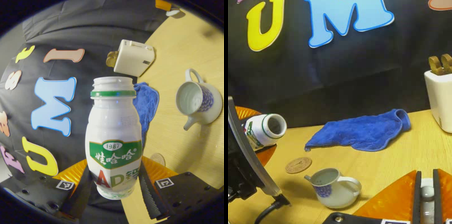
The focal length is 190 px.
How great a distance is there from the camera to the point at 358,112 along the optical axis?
74.7cm

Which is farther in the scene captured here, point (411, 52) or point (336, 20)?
point (336, 20)

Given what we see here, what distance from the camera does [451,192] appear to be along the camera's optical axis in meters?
0.091

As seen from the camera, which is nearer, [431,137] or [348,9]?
[431,137]

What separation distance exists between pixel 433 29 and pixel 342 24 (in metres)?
0.352

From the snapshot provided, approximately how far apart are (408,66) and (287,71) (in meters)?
0.545

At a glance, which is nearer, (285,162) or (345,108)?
(285,162)

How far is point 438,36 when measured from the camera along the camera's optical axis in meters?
0.521

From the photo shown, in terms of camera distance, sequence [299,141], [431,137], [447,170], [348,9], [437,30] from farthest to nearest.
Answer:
[299,141], [348,9], [437,30], [431,137], [447,170]

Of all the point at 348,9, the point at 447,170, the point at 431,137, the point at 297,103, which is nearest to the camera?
the point at 447,170

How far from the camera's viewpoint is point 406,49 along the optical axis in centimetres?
58.1

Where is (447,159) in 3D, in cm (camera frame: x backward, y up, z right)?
(-29.5, -11.2, 19.8)

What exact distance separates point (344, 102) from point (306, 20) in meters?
0.439

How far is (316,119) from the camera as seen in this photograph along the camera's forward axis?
0.846 metres

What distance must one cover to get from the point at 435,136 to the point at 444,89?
144 millimetres

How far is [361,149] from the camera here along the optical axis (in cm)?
49.0

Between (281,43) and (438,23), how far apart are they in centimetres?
69.1

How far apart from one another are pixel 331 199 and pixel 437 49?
0.616 m

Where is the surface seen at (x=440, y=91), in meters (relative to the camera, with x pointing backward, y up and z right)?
(-0.359, 0.052, 0.226)

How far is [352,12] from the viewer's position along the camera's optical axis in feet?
1.993

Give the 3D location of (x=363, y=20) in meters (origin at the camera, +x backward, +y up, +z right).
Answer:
(-0.599, 0.384, 0.059)

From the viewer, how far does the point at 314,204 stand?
319 mm

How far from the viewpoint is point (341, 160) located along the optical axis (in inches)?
18.60
